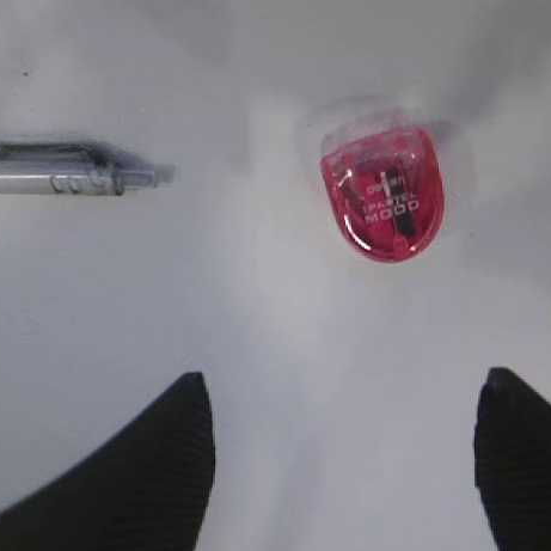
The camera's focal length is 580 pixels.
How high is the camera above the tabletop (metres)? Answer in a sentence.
The camera is at 0.197 m.
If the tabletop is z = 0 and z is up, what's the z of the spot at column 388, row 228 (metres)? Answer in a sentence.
It's 0.019 m up.
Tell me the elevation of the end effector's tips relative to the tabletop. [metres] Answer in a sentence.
The tips are 0.092 m up.
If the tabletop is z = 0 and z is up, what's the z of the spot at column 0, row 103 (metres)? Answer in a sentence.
It's 0.000 m up.
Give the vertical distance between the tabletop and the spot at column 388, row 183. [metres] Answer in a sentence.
Its height is 0.018 m.
